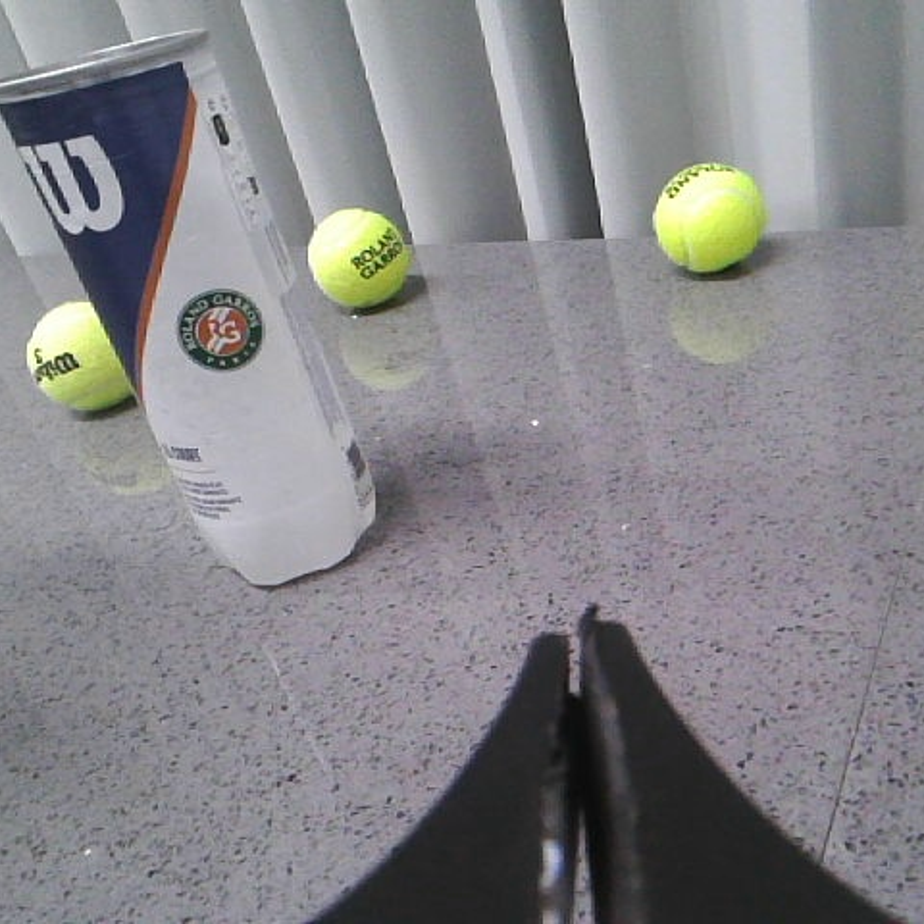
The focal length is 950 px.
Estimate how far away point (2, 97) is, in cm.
29.1
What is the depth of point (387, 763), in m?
0.306
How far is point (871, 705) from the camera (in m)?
0.288
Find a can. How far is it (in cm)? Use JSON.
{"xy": [128, 133], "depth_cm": 29.7}
